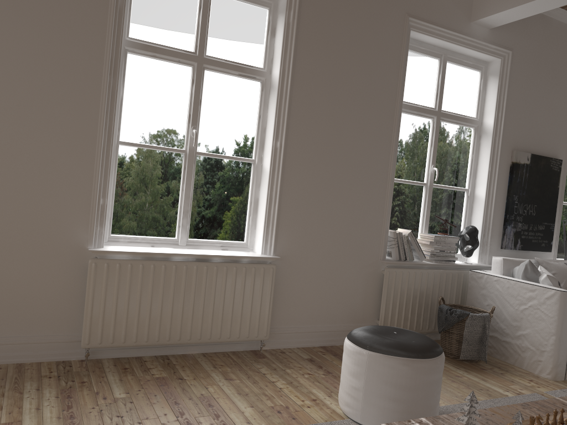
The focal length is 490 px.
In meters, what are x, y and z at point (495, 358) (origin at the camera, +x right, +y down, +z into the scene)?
(1.65, 1.14, 3.83)

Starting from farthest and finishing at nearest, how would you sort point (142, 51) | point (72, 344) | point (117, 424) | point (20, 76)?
point (142, 51) → point (72, 344) → point (20, 76) → point (117, 424)

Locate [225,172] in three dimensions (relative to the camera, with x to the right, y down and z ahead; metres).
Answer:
(-0.41, -0.28, 3.49)

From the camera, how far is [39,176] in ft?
9.08

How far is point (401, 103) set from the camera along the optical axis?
3.92 meters

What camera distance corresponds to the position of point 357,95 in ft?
12.1

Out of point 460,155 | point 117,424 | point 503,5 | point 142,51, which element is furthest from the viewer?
point 460,155

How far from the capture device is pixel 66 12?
2769 millimetres

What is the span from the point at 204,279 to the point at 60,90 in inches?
55.3

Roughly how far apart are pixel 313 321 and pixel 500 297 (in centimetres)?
150

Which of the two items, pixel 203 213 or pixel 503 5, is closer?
pixel 203 213

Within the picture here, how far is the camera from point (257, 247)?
11.6ft

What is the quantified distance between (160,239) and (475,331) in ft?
7.74

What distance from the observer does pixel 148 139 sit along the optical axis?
323 cm

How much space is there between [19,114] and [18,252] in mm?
765

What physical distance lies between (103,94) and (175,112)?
532 mm

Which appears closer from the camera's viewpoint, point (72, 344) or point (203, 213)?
point (72, 344)

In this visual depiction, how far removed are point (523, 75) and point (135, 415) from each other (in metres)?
4.25

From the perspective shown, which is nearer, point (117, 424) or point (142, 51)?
point (117, 424)

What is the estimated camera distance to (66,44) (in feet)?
9.13

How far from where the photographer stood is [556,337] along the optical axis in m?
3.43

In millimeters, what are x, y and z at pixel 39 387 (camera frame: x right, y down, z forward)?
(-1235, 887, 2486)

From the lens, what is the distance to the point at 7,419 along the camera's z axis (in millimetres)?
2138
